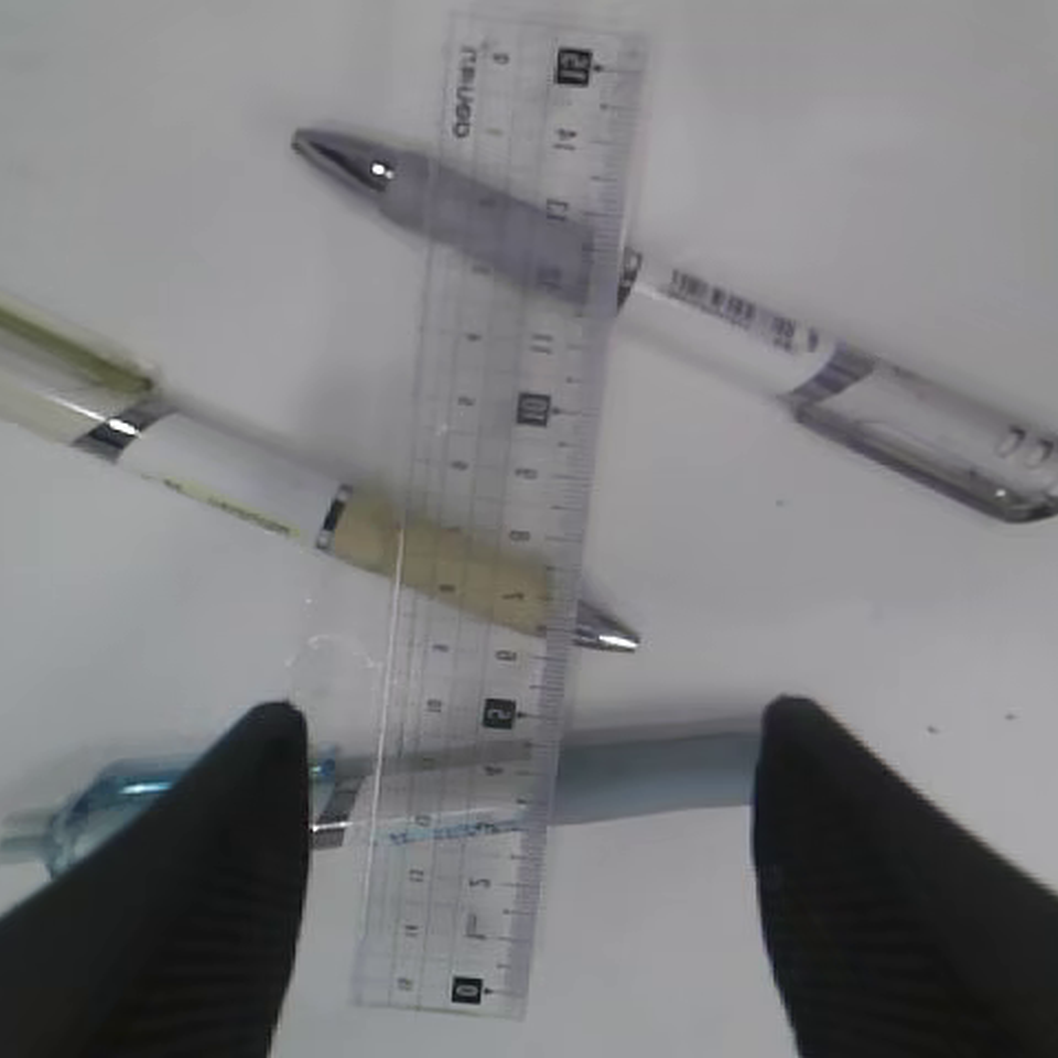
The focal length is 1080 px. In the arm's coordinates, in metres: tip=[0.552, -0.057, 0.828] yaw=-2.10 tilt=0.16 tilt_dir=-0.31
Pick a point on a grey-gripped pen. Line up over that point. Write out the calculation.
Grey-gripped pen: at (732, 331)
Going straight down, the gripper lands at: (538, 629)
Gap right in the image ≈ 0.028 m
Gap up in the image ≈ 0.047 m
Image right, in the arm's axes = (cos(yaw), sin(yaw)) = (cos(-2.10), sin(-2.10)) = (-0.505, -0.863)
Image up, in the arm's axes = (-sin(yaw), cos(yaw)) = (0.863, -0.505)
Move = gap right × image right + gap up × image up = 0.028 × (-0.505, -0.863) + 0.047 × (0.863, -0.505) = (0.026, -0.048) m
Target = tip + move = (0.552, -0.057) + (0.026, -0.048) = (0.578, -0.105) m
Distance to move = √(0.026² + (-0.048)²) = 0.055 m
Lined up to begin with (within 0.02 m)? 0.055 ≥ 0.02, so no
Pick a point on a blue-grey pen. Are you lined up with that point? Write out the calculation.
Blue-grey pen: at (468, 799)
Going straight down, the gripper lands at: (538, 629)
Gap right in the image ≈ -0.011 m
Gap up in the image ≈ -0.029 m
Image right, in the arm's axes = (cos(yaw), sin(yaw)) = (cos(-2.10), sin(-2.10)) = (-0.505, -0.863)
Image up, in the arm's axes = (-sin(yaw), cos(yaw)) = (0.863, -0.505)
Move = gap right × image right + gap up × image up = -0.011 × (-0.505, -0.863) + (-0.029) × (0.863, -0.505) = (-0.019, 0.024) m
Target = tip + move = (0.552, -0.057) + (-0.019, 0.024) = (0.533, -0.033) m
Distance to move = √((-0.019)² + 0.024²) = 0.031 m
Lined up (within 0.02 m)? 0.031 ≥ 0.02, so no
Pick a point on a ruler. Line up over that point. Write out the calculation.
Ruler: at (501, 530)
Going straight down, the gripper lands at: (538, 629)
Gap right in the image ≈ -0.006 m
Gap up in the image ≈ 0.016 m
Image right, in the arm's axes = (cos(yaw), sin(yaw)) = (cos(-2.10), sin(-2.10)) = (-0.505, -0.863)
Image up, in the arm's axes = (-sin(yaw), cos(yaw)) = (0.863, -0.505)
Move = gap right × image right + gap up × image up = -0.006 × (-0.505, -0.863) + 0.016 × (0.863, -0.505) = (0.017, -0.003) m
Target = tip + move = (0.552, -0.057) + (0.017, -0.003) = (0.569, -0.060) m
Distance to move = √(0.017² + (-0.003)²) = 0.017 m
Lined up to begin with (within 0.02 m)? 0.017 < 0.02, so yes
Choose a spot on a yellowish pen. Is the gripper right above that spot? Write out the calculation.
Yellowish pen: at (225, 474)
Going straight down, the gripper lands at: (538, 629)
Gap right in the image ≈ -0.047 m
Gap up in the image ≈ 0.025 m
Image right, in the arm's axes = (cos(yaw), sin(yaw)) = (cos(-2.10), sin(-2.10)) = (-0.505, -0.863)
Image up, in the arm's axes = (-sin(yaw), cos(yaw)) = (0.863, -0.505)
Move = gap right × image right + gap up × image up = -0.047 × (-0.505, -0.863) + 0.025 × (0.863, -0.505) = (0.045, 0.028) m
Target = tip + move = (0.552, -0.057) + (0.045, 0.028) = (0.597, -0.029) m
Distance to move = √(0.045² + 0.028²) = 0.053 m
Lined up (within 0.02 m)? 0.053 ≥ 0.02, so no
